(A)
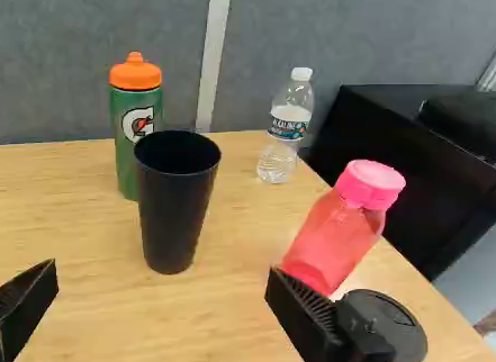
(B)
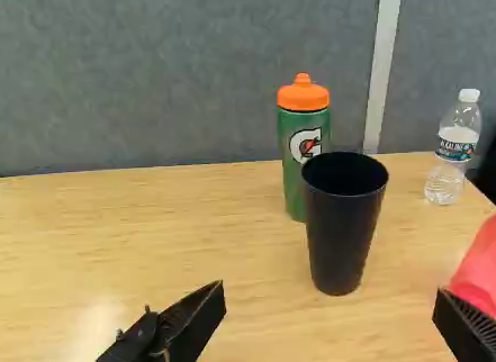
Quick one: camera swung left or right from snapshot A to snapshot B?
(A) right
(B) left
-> B
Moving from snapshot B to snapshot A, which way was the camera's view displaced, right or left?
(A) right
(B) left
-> A
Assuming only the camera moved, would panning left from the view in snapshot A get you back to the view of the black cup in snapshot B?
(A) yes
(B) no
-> A
